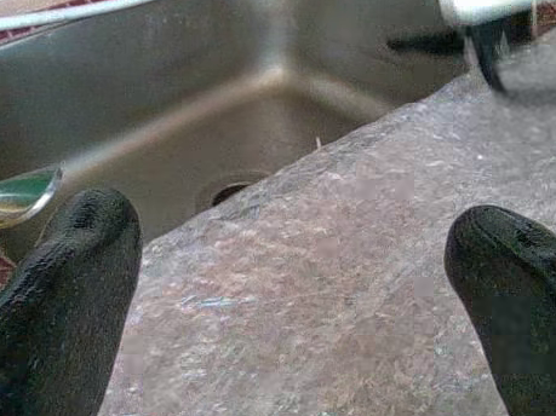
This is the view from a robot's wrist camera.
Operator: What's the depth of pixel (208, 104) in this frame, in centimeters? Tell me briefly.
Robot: From the lens, pixel (208, 104) is about 55 centimeters away.
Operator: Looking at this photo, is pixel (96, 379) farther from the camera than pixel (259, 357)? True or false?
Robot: False
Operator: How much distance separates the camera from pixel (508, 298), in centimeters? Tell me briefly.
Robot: In this image, the depth of pixel (508, 298) is roughly 8 centimeters.
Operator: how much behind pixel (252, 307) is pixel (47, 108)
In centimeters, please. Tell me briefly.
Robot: Relative to the camera, pixel (47, 108) is deeper than pixel (252, 307) by 29 centimeters.
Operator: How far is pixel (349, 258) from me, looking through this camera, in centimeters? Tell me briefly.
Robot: Relative to the camera, pixel (349, 258) sits at a depth of 16 centimeters.
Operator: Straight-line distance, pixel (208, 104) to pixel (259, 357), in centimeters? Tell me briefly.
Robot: The distance from pixel (208, 104) to pixel (259, 357) is 45 centimeters.
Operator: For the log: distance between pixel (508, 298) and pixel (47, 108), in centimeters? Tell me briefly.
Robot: The real-world distance between pixel (508, 298) and pixel (47, 108) is approximately 44 centimeters.
